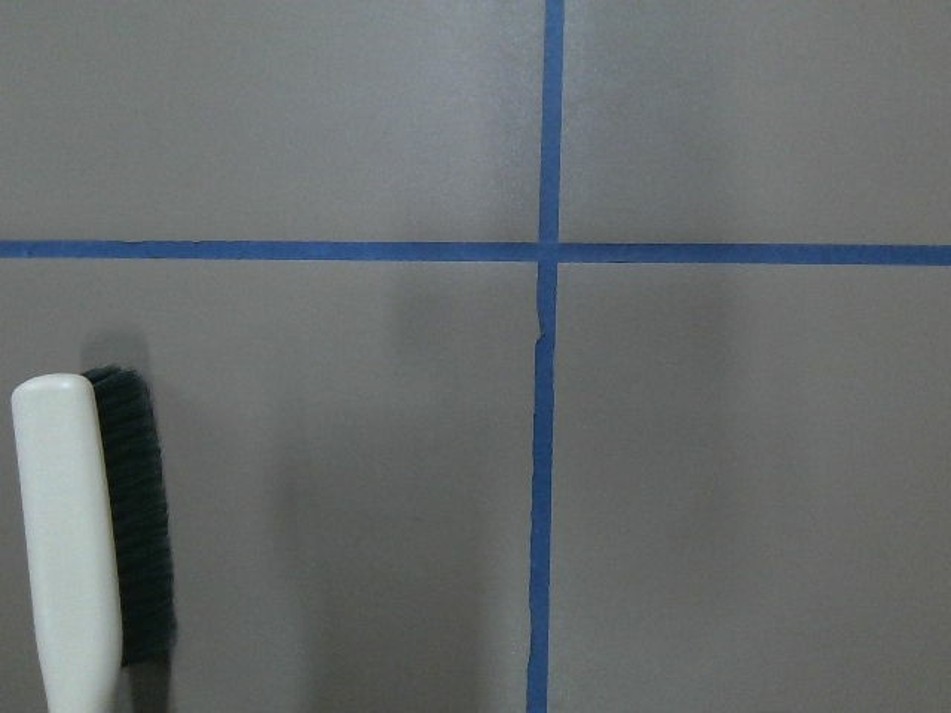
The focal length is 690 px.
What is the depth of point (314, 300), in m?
0.361
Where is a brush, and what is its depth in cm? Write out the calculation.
Pixel: (86, 437)
Endpoints: (28, 547), (167, 533)
Apparent span = √((167 - 28)² + (547 - 533)²) = 140 px
Physical span ≈ 6.5 cm
Distance from the camera = focal length × physical span / apparent span = 690 × 6.5 / 140 = 32.0 cm
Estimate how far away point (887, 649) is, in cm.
32.2
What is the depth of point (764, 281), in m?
0.340
